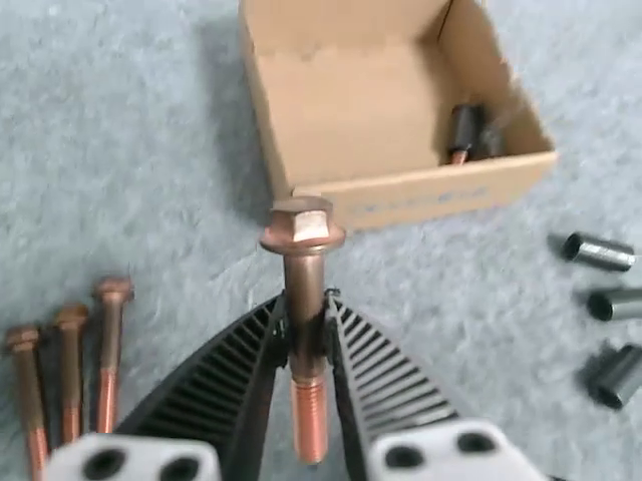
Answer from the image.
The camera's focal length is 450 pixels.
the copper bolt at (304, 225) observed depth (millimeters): 116
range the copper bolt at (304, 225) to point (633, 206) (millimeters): 288
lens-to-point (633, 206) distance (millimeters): 306
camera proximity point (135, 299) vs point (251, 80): point (135, 299)
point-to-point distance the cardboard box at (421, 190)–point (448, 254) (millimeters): 51
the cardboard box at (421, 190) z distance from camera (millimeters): 248
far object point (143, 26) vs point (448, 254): point (143, 26)
